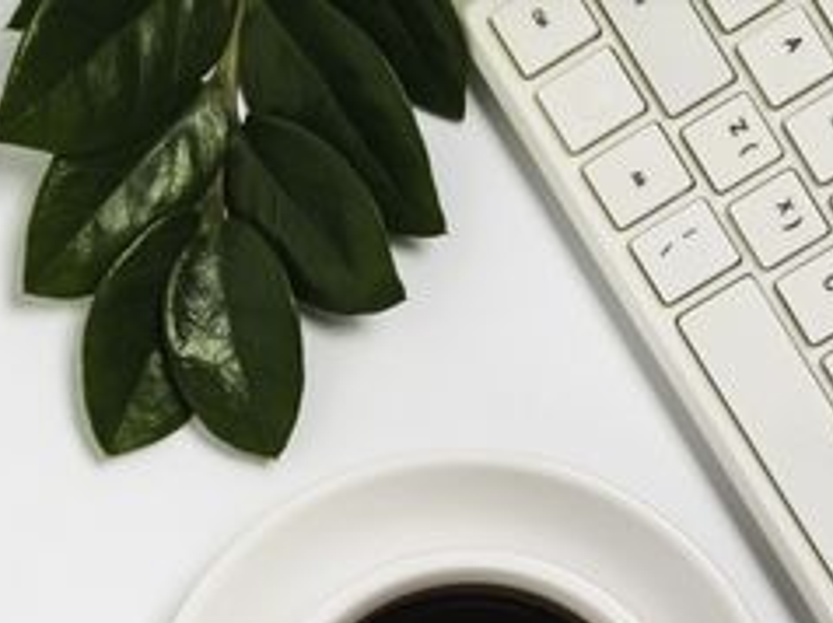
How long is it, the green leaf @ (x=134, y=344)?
5.1 cm
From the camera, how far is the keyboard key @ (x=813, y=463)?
78.1 cm
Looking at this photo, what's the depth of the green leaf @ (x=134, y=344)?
79.3 cm
